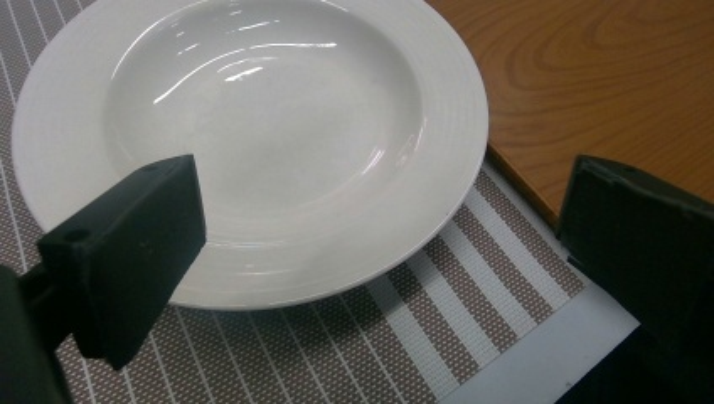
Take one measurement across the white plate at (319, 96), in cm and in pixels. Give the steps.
True size ≈ 20.1 cm
Edge pixels: (14, 154), (482, 154)
Size in pixels = 482 − 14 = 468 px
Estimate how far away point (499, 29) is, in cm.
24.9
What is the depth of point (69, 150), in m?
0.159
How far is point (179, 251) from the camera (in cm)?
7.7
